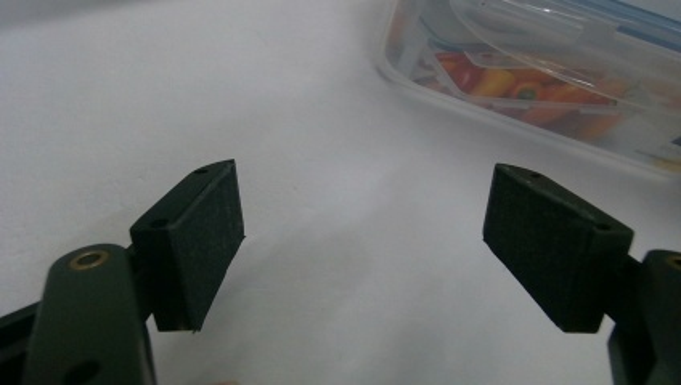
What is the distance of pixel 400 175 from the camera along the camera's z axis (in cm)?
15.6

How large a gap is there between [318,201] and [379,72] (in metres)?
0.087

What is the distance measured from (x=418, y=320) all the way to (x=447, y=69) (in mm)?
137

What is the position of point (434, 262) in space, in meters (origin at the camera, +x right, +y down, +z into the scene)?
(0.037, 0.028, 0.138)

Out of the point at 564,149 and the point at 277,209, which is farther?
the point at 564,149

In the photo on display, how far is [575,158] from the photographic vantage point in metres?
0.189

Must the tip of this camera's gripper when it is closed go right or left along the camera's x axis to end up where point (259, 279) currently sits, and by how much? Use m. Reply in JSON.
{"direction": "left", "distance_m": 0.033}

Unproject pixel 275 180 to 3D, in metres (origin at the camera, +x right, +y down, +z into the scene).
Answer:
(-0.026, -0.005, 0.141)

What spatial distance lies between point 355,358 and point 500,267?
0.236 feet

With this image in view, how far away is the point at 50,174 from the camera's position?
0.121 meters

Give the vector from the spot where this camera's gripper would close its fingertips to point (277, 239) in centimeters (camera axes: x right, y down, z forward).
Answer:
(-2.8, 2.2, 2.1)

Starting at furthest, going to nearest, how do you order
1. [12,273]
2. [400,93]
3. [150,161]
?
[400,93]
[150,161]
[12,273]

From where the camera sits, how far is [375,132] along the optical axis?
16.5 cm

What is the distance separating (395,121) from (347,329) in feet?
0.331

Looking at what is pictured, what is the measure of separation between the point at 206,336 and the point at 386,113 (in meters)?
0.124

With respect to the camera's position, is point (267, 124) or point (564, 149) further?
point (564, 149)

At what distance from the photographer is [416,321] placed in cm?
12.5

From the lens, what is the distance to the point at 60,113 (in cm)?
13.4

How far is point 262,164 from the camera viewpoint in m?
0.143

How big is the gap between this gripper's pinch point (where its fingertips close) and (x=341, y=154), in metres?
0.049

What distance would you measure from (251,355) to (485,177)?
0.128 metres

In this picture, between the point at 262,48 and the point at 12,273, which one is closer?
the point at 12,273

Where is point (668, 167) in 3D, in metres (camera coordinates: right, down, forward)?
(0.192, -0.015, 0.203)

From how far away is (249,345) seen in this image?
10.9 centimetres

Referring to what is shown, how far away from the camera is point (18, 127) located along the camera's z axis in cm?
12.7

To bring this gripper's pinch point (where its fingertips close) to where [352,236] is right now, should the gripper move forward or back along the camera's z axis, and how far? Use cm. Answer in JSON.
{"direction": "forward", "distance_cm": 2.8}

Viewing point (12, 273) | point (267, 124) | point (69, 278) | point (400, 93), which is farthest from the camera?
point (400, 93)
